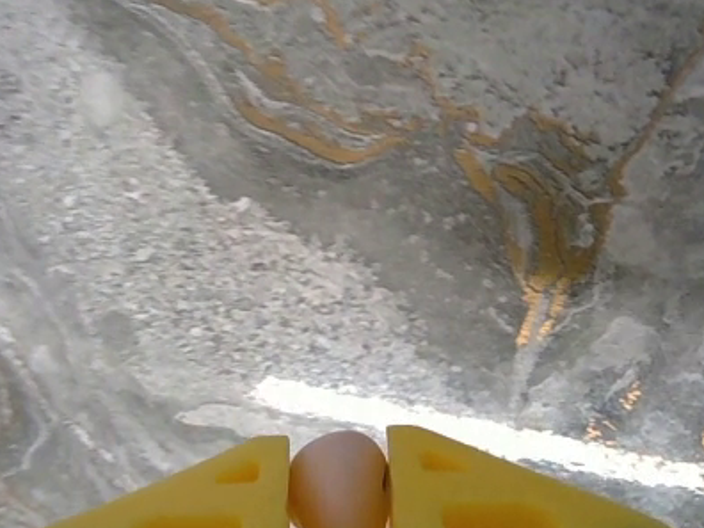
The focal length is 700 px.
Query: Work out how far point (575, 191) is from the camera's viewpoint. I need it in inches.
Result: 4.3 inches.
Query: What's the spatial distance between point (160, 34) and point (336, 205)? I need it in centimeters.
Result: 4.9 centimeters.
